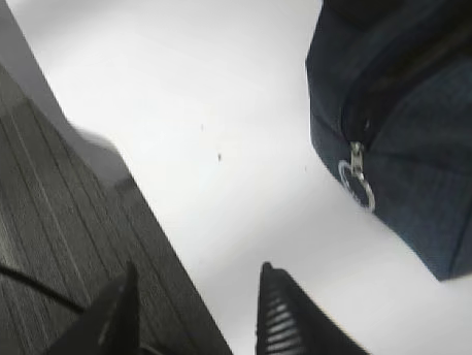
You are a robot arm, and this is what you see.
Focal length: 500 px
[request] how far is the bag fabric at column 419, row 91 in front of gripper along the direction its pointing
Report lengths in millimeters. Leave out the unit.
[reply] 105
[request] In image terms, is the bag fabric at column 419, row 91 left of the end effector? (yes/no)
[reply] no
